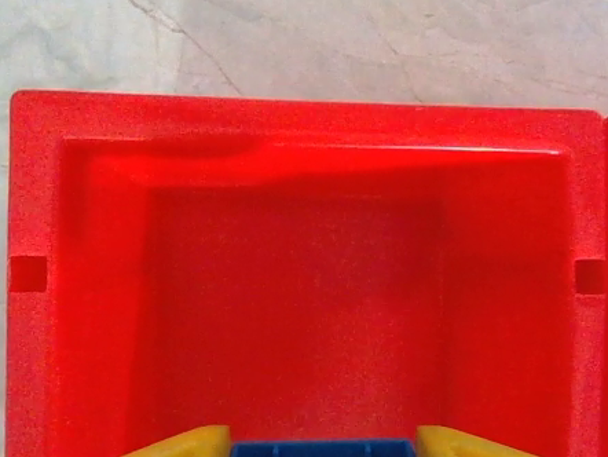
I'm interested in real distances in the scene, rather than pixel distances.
Distance (the spot at pixel (594,386), the spot at pixel (325,142)) = 0.076 m
Distance (the spot at pixel (380,37), the spot at pixel (292,233)) = 0.075 m
Distance (the spot at pixel (120,353), the spot at pixel (479,408)) = 0.105 m
the spot at pixel (292,233) camera distance = 0.182 m
sensor-to-spot at pixel (180,128) distance = 0.106 m
farther from lens, the spot at pixel (380,37) or the spot at pixel (479,408) = The spot at pixel (380,37)
depth at the spot at pixel (120,353) = 0.147 m
